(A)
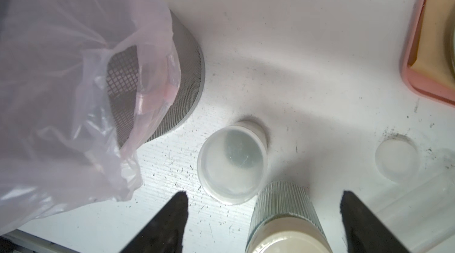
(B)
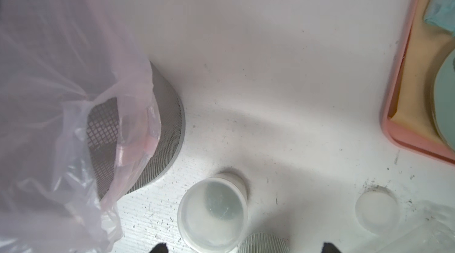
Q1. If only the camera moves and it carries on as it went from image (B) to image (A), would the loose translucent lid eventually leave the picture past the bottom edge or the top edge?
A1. the top edge

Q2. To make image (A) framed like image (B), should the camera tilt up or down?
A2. up

